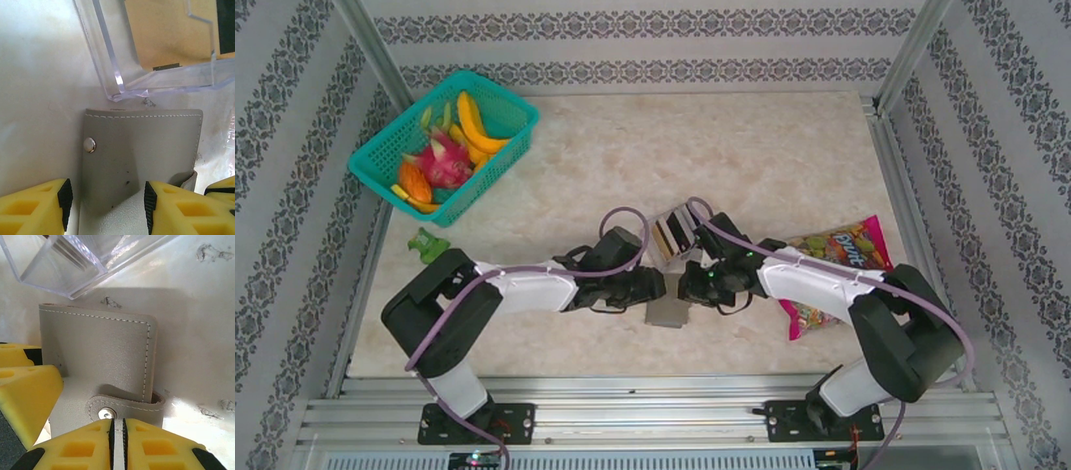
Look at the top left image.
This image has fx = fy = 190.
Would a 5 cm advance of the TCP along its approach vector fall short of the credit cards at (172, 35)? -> no
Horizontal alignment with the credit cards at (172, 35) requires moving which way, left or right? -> right
